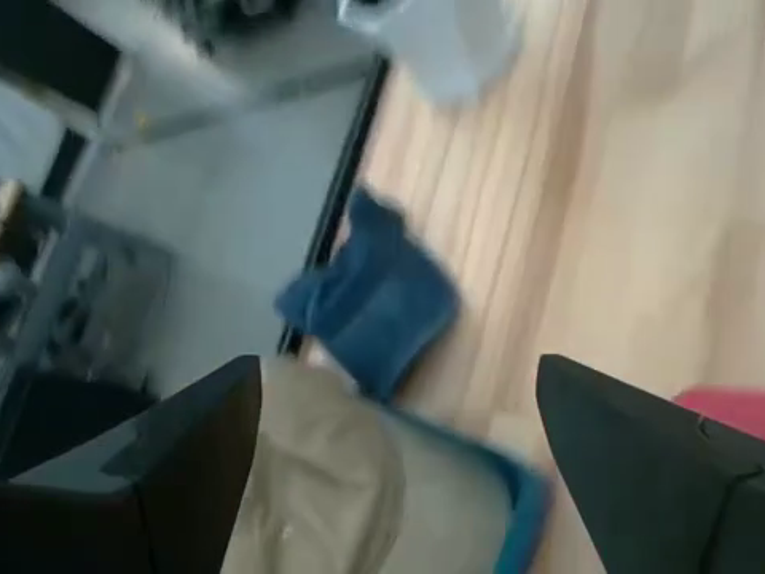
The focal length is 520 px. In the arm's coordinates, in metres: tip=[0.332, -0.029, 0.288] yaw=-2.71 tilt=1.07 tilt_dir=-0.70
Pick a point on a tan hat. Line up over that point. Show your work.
Tan hat: pixel (322, 495)
Where the gripper would land: (679, 532)
Gap right in the picture ≈ -0.195 m
Gap up in the picture ≈ 0.029 m
Picture right, in the arm's axes = (cos(yaw), sin(yaw)) = (cos(-2.71), sin(-2.71)) = (-0.908, -0.418)
Picture up, in the arm's axes = (-sin(yaw), cos(yaw)) = (0.418, -0.908)
Move = gap right × picture right + gap up × picture up = -0.195 × (-0.908, -0.418) + 0.029 × (0.418, -0.908) = (0.189, 0.055) m
Goal = tip + move = (0.332, -0.029) + (0.189, 0.055) = (0.521, 0.026) m
Length of the move = √(0.189² + 0.055²) = 0.197 m
Lined up before moving (within 0.02 m)? 0.197 ≥ 0.02, so no
